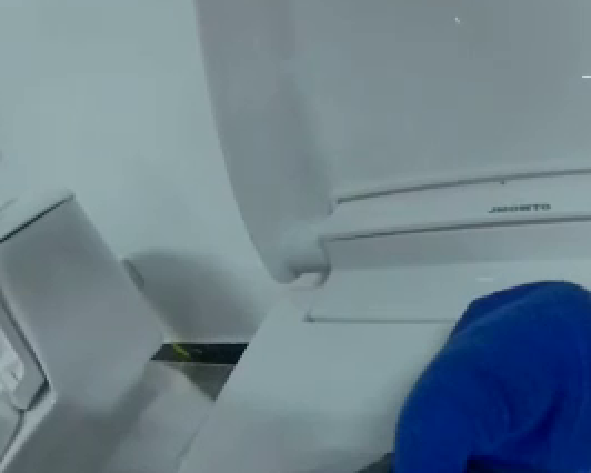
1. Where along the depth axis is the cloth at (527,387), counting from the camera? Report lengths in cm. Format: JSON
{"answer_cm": 7.4}
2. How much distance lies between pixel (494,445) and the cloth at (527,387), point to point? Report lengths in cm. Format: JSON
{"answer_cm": 2.0}
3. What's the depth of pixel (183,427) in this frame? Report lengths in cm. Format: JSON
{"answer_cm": 69.5}
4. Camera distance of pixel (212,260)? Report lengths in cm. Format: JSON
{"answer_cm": 76.6}
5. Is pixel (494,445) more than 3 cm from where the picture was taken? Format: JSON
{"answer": true}
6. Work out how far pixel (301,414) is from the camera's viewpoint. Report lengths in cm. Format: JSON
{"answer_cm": 15.8}
